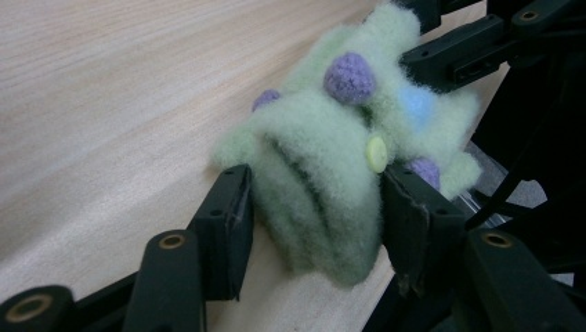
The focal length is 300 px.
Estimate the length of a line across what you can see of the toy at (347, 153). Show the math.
Real span ≈ 7.0 cm
Endpoints: (267, 223), (424, 87)
Span in the image = √((424 − 267)² + (223 − 87)²) = 208 px
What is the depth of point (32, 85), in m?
0.10
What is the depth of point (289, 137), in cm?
7.9
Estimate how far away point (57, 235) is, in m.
0.08
